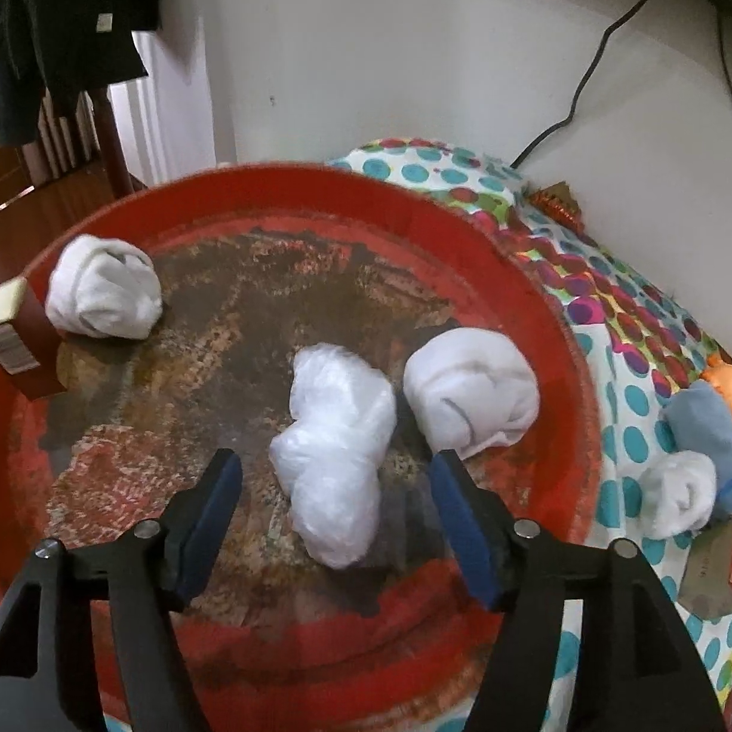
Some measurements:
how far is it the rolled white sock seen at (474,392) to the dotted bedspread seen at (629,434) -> Approximately 13.9 cm.
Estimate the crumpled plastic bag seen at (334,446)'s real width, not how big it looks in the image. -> Approximately 4.0 cm.
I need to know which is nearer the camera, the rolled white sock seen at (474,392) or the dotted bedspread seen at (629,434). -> The rolled white sock.
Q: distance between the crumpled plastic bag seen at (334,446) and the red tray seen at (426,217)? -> Approximately 18.1 cm.
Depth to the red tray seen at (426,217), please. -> Approximately 23.3 cm.
